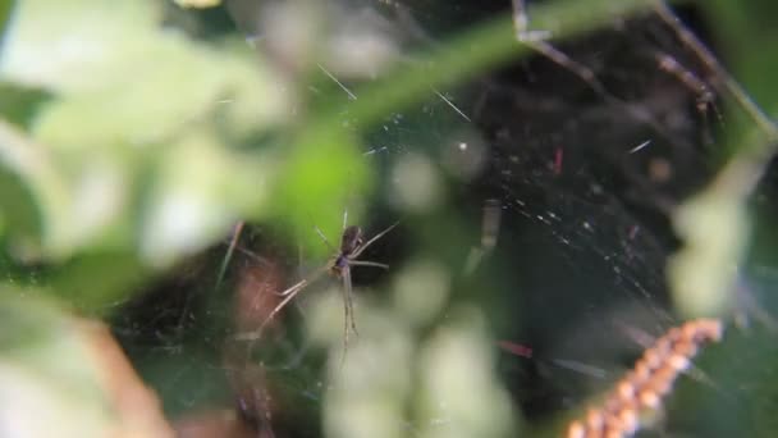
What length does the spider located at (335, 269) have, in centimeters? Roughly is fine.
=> 2
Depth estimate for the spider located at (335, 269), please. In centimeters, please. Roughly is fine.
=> 13
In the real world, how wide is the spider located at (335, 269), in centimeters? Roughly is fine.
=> 1
